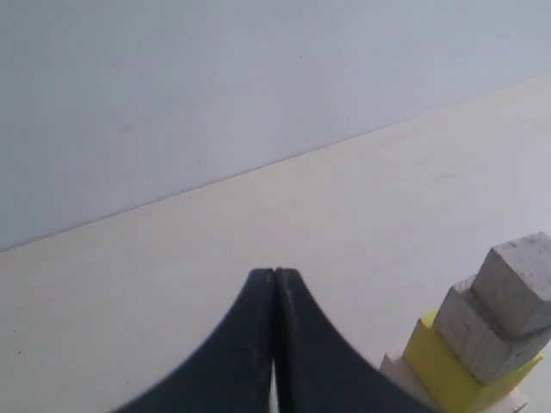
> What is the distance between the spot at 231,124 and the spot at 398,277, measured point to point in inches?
11.2 inches
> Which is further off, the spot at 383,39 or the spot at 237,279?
the spot at 383,39
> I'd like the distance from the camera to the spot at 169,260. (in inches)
20.3 inches
